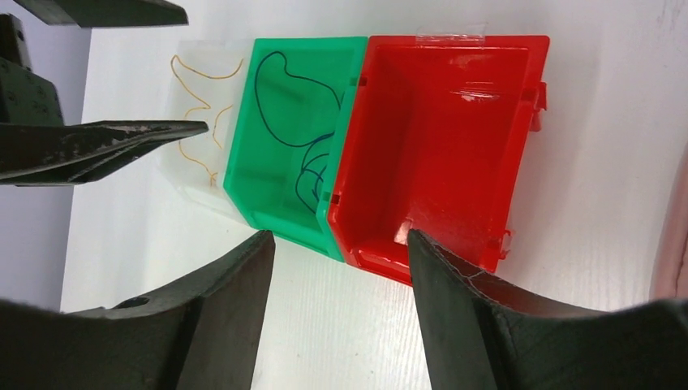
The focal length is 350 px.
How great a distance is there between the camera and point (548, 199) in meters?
0.259

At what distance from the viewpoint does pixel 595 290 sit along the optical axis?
241 millimetres

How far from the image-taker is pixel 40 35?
2.112 ft

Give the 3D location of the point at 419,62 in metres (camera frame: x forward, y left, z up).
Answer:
(0.257, -0.056, 0.098)

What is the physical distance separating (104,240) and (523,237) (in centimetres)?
63.0

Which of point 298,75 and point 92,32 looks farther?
point 92,32

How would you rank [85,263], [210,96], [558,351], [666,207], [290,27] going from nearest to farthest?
[558,351], [666,207], [290,27], [210,96], [85,263]

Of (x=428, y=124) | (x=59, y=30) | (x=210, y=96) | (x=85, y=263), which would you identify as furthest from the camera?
(x=59, y=30)

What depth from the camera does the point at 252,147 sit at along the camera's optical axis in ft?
1.098

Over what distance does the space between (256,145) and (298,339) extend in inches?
8.03

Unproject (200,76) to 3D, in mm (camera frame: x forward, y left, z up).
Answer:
(485, 196, 166)

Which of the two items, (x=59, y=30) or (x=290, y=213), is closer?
(x=290, y=213)

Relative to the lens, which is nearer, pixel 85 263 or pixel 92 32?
pixel 85 263

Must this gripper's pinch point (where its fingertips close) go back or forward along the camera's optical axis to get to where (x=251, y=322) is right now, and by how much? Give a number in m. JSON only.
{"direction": "back", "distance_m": 0.035}

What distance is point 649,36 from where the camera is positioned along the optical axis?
235 millimetres

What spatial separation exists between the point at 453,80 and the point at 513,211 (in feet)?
0.367

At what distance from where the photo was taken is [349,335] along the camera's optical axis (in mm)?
336

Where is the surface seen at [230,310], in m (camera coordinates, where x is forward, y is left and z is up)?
(0.093, 0.030, -0.030)

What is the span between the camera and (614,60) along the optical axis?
24.5 cm

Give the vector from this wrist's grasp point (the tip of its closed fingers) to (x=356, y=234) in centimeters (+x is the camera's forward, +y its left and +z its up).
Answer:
(13.6, -1.3, -1.4)

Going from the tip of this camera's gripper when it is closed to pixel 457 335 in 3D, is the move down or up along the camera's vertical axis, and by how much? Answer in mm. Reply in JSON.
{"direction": "down", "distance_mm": 18}

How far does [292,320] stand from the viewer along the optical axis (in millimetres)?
372

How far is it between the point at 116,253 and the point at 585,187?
634 millimetres

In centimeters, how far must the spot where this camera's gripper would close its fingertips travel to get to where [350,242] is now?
13.4

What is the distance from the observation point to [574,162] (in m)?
0.252

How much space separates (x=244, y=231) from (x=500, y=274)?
11.10 inches

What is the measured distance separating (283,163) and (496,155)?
0.685 feet
